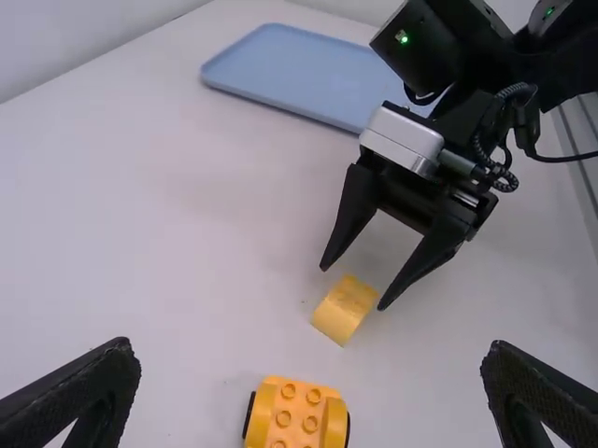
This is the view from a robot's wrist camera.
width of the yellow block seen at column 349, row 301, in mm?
30mm
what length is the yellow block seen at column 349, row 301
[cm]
4.8cm
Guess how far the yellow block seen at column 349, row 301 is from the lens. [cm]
27.1cm
